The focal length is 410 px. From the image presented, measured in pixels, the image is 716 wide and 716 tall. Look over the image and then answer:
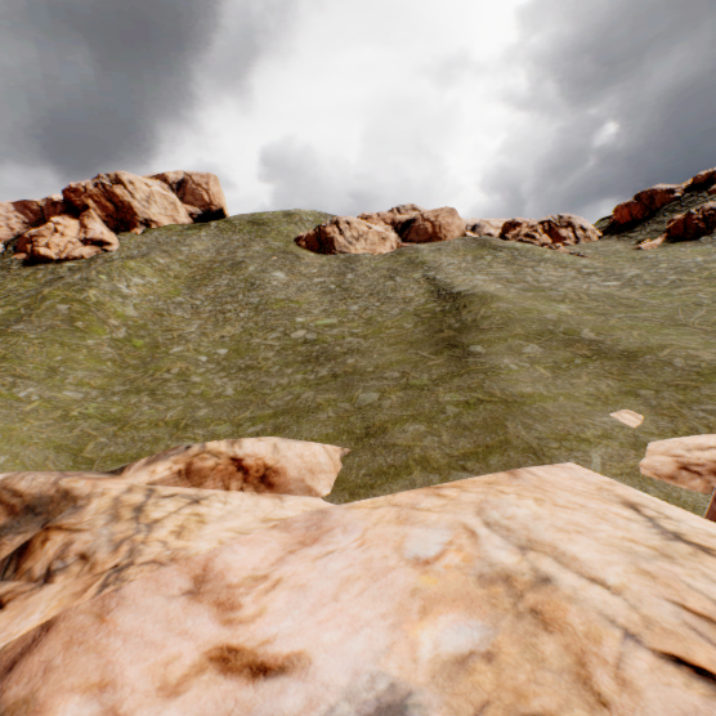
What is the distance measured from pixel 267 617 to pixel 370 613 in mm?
753

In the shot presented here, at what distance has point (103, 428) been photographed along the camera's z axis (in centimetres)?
2087

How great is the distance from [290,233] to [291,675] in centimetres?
7270

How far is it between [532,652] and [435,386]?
16.8 meters

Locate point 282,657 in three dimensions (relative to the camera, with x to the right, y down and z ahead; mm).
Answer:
(-471, 1881, 2645)

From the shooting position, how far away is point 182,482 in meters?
13.1

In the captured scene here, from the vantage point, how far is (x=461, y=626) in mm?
2728

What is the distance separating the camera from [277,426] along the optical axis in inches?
764

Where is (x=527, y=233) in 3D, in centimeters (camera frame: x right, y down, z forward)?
(2062, -1515, 4929)

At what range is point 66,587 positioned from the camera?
8.11 meters

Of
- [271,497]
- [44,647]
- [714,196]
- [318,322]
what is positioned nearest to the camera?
[44,647]

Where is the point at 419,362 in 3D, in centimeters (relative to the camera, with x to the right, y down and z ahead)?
(333, 22, 2226)

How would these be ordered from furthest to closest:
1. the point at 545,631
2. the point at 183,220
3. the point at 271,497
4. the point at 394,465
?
the point at 183,220 → the point at 394,465 → the point at 271,497 → the point at 545,631

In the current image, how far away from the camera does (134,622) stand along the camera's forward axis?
9.72 feet

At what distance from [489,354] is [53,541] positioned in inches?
721

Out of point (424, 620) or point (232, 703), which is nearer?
point (232, 703)

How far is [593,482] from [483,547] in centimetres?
267

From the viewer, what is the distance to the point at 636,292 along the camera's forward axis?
28783 mm

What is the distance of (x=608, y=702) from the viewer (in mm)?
2087

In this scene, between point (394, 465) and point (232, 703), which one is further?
point (394, 465)

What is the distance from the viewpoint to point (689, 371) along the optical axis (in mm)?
16206

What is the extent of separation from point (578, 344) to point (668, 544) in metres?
18.7

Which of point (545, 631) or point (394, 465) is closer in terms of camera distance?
point (545, 631)
